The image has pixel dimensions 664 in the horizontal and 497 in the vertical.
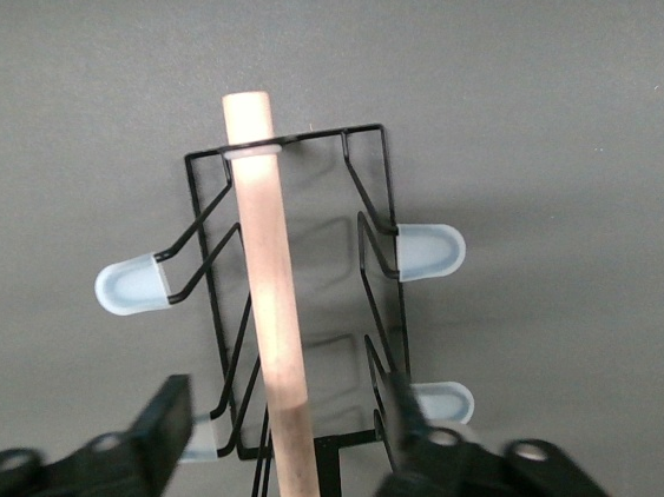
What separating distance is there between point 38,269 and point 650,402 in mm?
452

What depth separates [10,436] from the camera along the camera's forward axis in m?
0.33

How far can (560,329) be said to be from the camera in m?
0.33

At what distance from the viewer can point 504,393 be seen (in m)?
0.34

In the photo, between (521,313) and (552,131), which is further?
(521,313)

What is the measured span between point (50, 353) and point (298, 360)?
10.13 inches

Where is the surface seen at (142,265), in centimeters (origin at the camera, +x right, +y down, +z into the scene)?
(-6.6, 0.6, 15.6)

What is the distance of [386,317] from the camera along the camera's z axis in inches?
12.75

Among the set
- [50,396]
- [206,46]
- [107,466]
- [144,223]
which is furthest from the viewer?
[50,396]

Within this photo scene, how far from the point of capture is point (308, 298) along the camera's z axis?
318 millimetres

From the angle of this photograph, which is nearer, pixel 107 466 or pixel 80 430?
pixel 107 466

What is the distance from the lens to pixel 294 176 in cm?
30.0

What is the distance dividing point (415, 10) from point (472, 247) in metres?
0.16

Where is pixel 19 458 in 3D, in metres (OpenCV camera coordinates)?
(-0.072, 0.049, 0.103)

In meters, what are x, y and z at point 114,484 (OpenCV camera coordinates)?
(-0.044, 0.048, 0.091)

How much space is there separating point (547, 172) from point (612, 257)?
0.258 feet

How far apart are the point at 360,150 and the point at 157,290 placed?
0.18m

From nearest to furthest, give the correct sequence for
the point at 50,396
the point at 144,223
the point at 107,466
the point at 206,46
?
the point at 107,466, the point at 206,46, the point at 144,223, the point at 50,396

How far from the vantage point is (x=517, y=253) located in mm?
319

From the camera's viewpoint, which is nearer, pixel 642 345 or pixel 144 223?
pixel 144 223

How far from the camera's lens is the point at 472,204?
31.0 cm

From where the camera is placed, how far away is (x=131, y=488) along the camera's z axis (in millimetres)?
89

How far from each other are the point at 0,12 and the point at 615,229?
42.3cm
